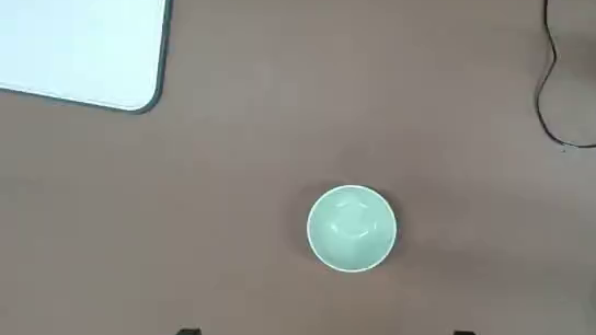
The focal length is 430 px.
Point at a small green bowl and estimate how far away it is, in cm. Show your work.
Location: (352, 223)
Edges: (307, 228), (396, 228)
Apparent size = 396 − 307 = 89 px
Actual size ≈ 12.7 cm
Depth = focal length × actual size ÷ apparent size = 430 × 12.7 ÷ 89 = 61.4 cm
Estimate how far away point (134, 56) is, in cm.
59.3
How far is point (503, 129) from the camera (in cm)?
60.7
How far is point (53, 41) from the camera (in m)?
0.592
